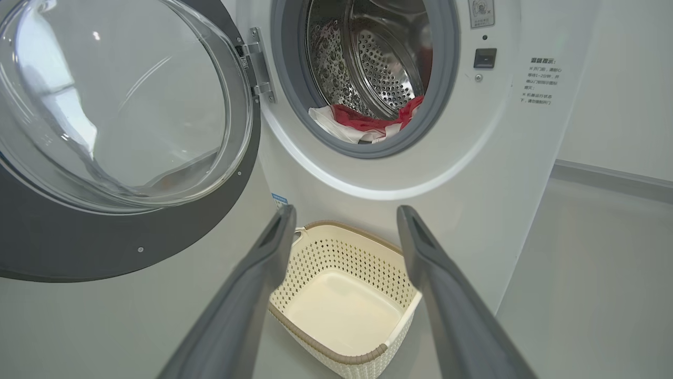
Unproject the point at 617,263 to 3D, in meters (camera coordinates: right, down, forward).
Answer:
(0.606, 0.116, 0.530)

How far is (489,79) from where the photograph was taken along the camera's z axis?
0.287 meters

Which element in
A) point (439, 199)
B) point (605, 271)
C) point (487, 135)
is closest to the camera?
point (487, 135)

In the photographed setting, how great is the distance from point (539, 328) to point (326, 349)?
1.266ft

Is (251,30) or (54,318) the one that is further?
(54,318)

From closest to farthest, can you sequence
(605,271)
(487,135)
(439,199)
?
(487,135) → (439,199) → (605,271)

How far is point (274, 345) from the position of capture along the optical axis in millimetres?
488

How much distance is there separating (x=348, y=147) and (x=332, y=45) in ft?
1.056

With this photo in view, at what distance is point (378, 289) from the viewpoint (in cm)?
53.7

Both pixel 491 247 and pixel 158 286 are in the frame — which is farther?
pixel 158 286

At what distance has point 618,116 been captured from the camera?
2.028 ft

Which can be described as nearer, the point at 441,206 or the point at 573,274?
the point at 441,206

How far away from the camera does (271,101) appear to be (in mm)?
496

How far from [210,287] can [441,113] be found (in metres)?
0.614

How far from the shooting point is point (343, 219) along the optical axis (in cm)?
54.9

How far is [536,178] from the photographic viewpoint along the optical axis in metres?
0.300

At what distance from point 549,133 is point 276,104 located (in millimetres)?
427

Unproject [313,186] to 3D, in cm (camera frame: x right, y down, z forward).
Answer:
(-4.9, -5.0, 54.8)

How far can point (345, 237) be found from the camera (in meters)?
0.541

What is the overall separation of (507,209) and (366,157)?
225mm

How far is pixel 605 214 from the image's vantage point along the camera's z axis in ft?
2.150

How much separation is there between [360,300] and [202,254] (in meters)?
0.473

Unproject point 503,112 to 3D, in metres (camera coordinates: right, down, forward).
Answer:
(0.188, -0.110, 0.286)
